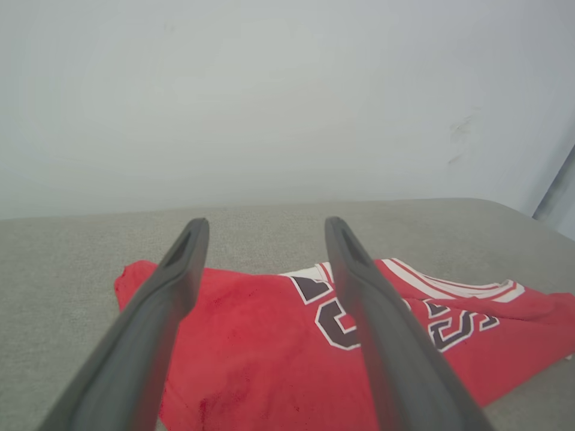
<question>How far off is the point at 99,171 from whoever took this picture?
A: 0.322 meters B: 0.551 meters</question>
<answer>B</answer>
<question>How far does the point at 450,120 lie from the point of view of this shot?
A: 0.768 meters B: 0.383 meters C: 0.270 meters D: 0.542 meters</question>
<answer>A</answer>
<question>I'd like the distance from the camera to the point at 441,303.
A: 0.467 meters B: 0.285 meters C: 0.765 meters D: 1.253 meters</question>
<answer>B</answer>
